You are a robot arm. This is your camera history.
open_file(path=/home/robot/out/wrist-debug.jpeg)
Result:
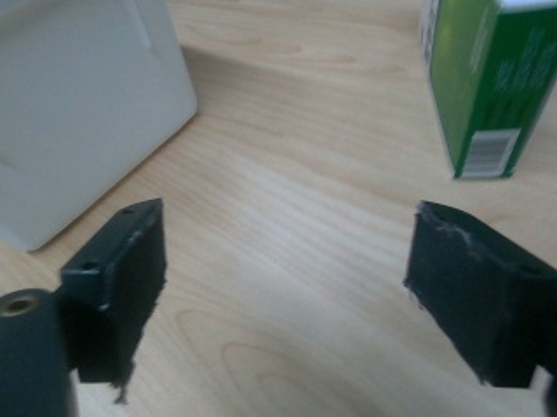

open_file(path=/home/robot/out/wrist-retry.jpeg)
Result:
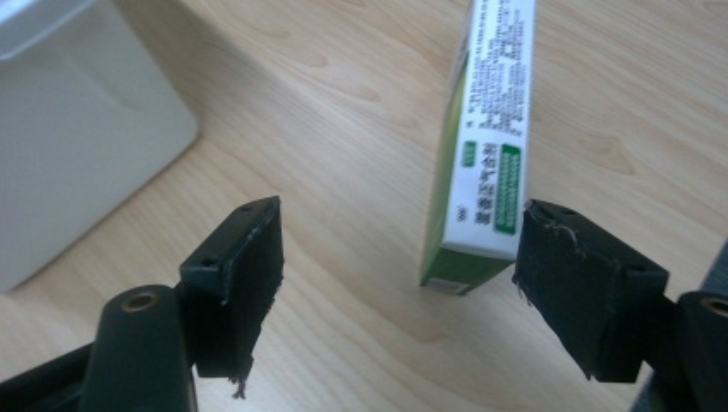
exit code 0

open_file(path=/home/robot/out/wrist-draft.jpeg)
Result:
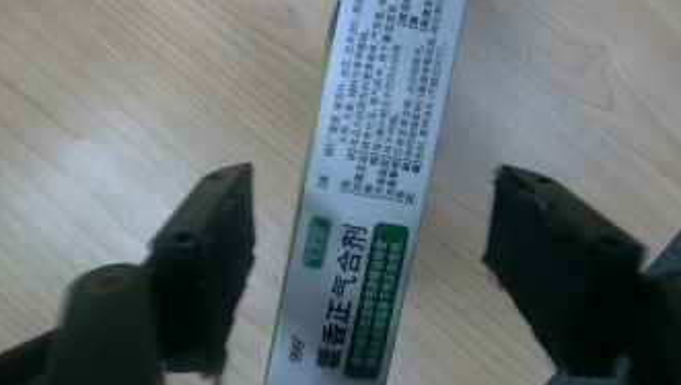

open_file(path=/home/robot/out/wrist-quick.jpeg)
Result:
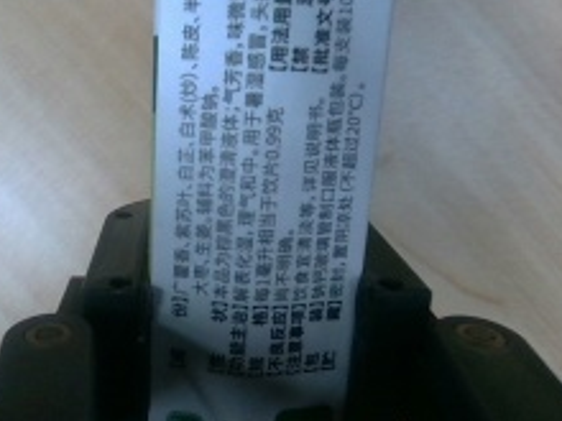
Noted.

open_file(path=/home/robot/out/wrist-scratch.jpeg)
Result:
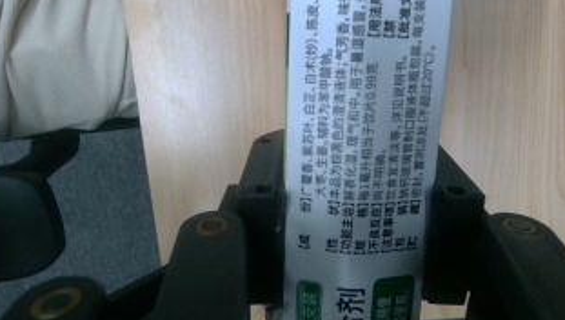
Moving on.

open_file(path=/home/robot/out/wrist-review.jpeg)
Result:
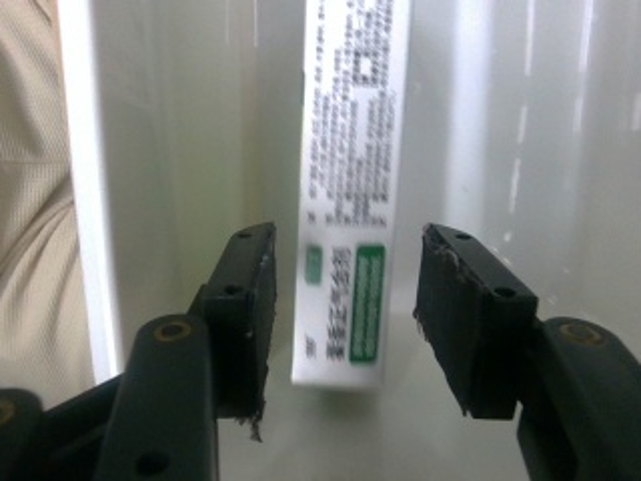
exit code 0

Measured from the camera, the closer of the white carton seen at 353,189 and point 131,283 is point 131,283.
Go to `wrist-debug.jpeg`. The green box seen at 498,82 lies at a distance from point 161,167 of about 192 mm.
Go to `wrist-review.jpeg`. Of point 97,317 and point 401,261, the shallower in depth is point 97,317.
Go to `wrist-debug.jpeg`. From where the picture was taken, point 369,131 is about 243 mm away.
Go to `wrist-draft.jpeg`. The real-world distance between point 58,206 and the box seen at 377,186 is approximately 153 mm.
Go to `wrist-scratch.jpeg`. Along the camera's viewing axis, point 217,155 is 319 mm out.
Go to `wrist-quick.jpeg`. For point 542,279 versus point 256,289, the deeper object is point 542,279.
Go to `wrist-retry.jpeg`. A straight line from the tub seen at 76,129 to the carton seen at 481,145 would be 188 mm long.
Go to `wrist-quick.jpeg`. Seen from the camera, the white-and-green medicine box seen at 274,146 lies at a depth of 72 mm.
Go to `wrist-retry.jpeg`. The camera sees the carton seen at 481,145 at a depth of 145 mm.
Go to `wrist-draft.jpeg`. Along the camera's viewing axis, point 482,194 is 197 mm out.
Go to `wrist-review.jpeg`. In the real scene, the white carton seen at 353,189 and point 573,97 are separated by 146 mm, point to point.
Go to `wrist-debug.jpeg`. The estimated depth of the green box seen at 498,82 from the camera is 162 mm.
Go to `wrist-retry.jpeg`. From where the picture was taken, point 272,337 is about 210 mm away.
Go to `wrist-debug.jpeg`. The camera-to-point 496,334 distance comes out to 73 mm.
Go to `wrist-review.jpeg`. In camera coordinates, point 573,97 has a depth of 204 mm.
